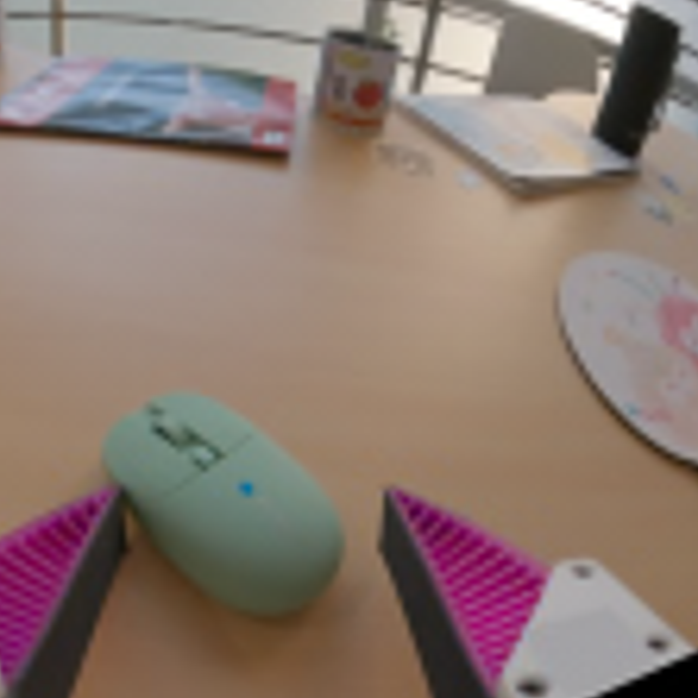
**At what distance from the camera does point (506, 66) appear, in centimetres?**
122.1

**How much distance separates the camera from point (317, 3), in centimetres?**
157.0

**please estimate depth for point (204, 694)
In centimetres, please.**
15.5

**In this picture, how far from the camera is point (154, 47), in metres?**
1.676

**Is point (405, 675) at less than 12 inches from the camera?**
yes

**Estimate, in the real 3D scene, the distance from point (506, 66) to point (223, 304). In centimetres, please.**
124.9

